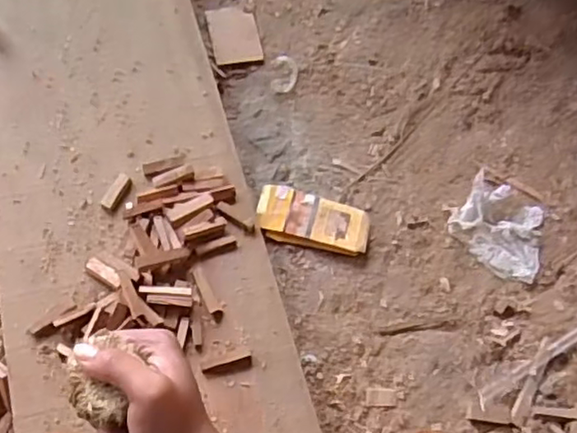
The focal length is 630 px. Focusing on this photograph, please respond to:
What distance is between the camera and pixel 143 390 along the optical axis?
34.9 cm

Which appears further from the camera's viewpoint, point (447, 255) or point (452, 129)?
point (452, 129)

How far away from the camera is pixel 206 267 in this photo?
25.25 inches

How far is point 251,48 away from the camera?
2.825 ft

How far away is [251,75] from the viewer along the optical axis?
33.18 inches

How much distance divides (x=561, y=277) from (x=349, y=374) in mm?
264

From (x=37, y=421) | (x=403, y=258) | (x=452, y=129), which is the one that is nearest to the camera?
(x=37, y=421)

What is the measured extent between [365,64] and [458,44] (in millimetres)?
124

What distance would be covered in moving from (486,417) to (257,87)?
18.57 inches

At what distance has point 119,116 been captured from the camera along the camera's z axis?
2.386 ft

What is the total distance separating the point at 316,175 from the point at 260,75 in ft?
0.550

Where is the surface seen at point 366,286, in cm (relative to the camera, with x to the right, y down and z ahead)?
(8.1, 7.9, 70.0)

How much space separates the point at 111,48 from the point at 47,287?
12.35 inches

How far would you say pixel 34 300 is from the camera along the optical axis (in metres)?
0.604

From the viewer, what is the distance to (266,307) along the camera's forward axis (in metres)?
0.636

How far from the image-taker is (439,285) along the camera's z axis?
2.334ft

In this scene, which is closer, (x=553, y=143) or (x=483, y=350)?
(x=483, y=350)

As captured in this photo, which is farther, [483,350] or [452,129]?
[452,129]

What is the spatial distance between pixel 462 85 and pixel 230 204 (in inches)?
13.90

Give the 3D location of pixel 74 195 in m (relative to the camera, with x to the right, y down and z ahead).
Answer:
(-0.234, -0.022, 0.672)

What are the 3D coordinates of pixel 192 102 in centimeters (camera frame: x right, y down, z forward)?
(-11.5, -12.8, 75.0)

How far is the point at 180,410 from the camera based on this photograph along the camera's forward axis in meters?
0.359

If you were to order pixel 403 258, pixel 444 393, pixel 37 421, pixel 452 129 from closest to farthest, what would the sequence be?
1. pixel 37 421
2. pixel 444 393
3. pixel 403 258
4. pixel 452 129
